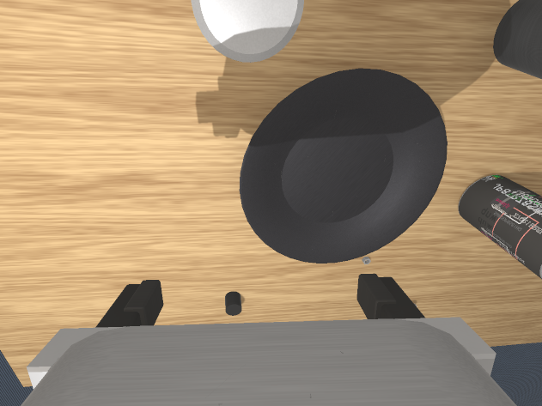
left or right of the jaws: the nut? Right
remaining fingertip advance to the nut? 24.3 centimeters
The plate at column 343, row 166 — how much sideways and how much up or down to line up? 9.5 centimeters right and 2.2 centimeters up
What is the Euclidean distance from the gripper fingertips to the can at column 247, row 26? 12.4 centimeters
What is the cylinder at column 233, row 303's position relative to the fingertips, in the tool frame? 3.1 centimeters left, 16.2 centimeters down and 21.8 centimeters forward
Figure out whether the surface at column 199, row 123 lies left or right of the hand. Left
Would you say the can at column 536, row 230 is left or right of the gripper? Right
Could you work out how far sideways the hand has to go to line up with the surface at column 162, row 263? 11.8 centimeters left
